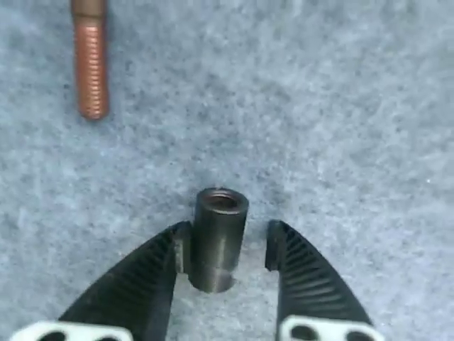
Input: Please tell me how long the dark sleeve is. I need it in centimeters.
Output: About 3.6 cm.
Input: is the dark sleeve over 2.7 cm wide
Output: No
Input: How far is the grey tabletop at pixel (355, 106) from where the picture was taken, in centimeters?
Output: It's 10.4 cm away.
